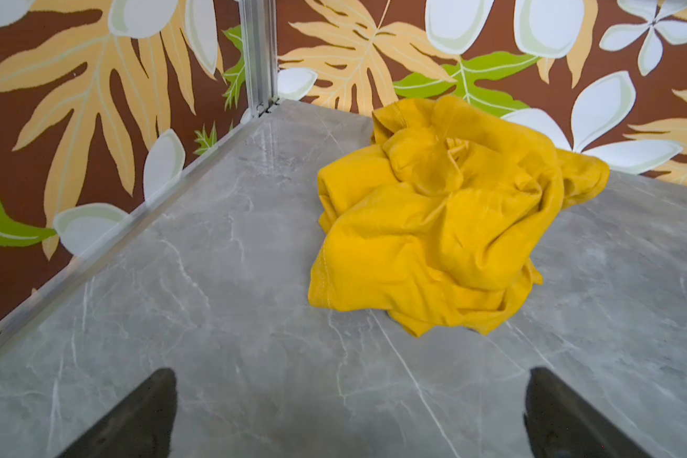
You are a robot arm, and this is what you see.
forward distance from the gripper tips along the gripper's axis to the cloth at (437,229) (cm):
13.2
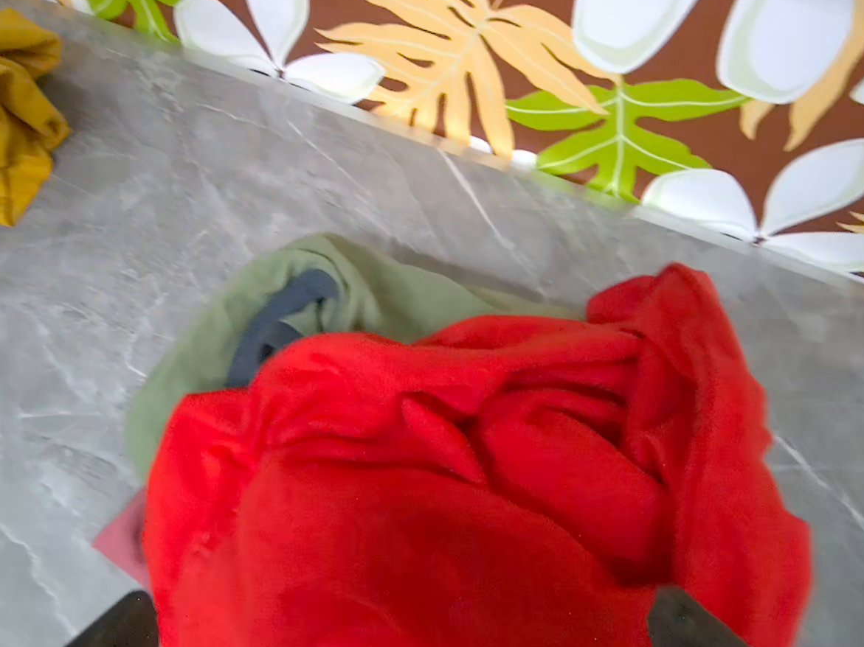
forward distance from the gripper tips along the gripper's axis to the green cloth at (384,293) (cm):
17.2
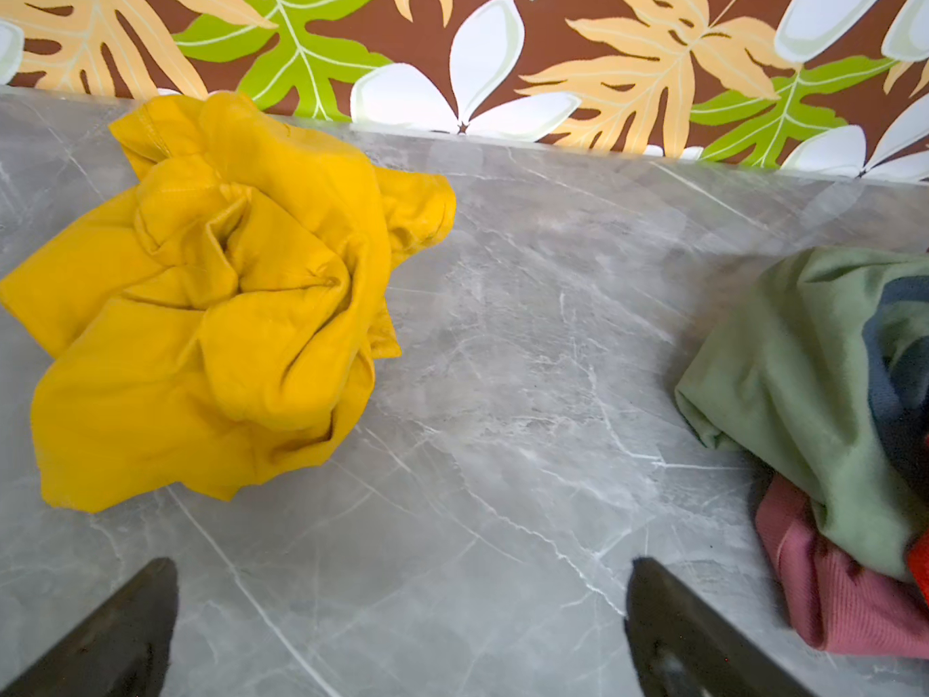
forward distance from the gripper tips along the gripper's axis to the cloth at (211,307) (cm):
11.8
